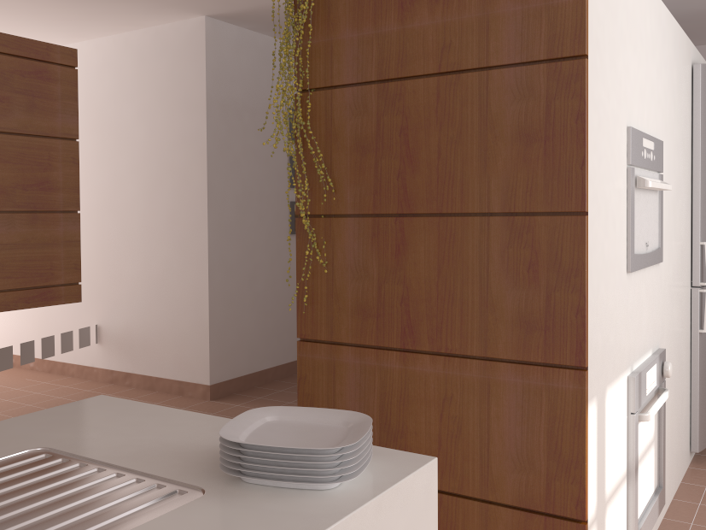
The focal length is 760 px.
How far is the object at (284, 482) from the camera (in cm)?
120.1
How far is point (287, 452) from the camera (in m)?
1.19
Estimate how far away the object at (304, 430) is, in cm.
119.9
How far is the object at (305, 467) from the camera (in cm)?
120.0
